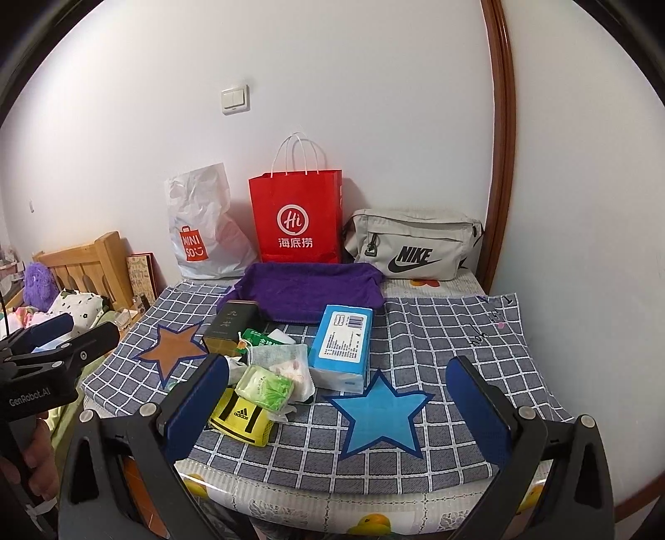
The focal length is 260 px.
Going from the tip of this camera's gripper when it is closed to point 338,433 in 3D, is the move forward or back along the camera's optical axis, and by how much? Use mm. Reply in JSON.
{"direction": "forward", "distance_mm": 195}

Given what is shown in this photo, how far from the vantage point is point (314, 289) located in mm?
646

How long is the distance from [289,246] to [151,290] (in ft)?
2.275

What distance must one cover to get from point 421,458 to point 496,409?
0.294m

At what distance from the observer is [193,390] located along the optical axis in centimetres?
7.5

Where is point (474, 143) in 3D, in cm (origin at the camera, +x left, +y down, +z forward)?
(-41.6, -42.4, 61.7)

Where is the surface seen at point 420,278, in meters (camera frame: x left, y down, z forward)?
(-0.230, -0.010, 0.684)

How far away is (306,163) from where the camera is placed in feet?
2.259

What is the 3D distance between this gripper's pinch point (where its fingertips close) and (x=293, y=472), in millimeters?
262

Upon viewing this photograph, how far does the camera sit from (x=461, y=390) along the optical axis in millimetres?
90

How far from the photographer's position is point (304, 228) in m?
0.663

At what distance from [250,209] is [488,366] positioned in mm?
777

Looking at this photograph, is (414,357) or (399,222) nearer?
(414,357)

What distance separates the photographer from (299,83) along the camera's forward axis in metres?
0.563

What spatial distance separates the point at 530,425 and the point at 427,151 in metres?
0.762

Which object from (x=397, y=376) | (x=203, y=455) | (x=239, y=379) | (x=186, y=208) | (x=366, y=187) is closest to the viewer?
(x=203, y=455)

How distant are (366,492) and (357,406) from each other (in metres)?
0.142

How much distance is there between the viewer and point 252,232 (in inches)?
31.24

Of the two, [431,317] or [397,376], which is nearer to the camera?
[397,376]

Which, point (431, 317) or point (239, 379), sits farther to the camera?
point (431, 317)

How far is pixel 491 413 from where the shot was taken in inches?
2.62

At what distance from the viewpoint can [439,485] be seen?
0.234 meters

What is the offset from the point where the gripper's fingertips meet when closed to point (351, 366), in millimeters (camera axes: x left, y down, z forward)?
(-20, 90, 240)

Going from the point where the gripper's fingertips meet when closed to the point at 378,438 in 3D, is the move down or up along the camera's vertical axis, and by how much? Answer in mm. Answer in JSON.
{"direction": "down", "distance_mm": 184}

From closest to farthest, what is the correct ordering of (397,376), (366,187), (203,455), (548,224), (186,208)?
(203,455) < (397,376) < (548,224) < (186,208) < (366,187)

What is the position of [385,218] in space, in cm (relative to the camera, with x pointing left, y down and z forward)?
(-12.5, -16.7, 64.3)

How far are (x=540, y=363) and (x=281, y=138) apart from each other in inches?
36.68
